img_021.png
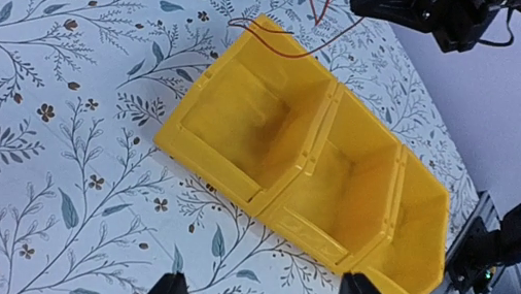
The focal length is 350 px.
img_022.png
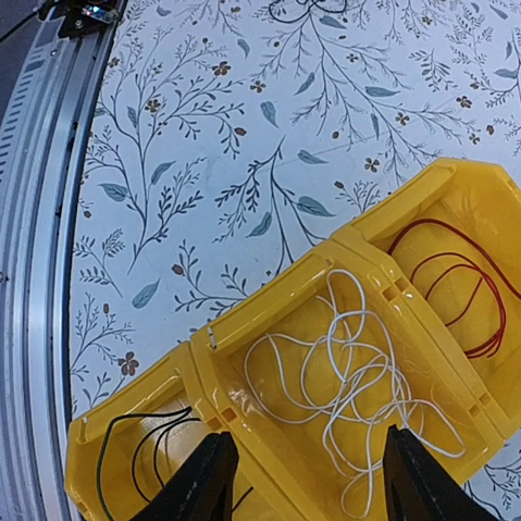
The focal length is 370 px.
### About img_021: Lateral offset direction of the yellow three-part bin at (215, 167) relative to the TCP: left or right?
Left

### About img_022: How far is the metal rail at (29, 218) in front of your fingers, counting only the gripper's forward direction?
Approx. 214 mm

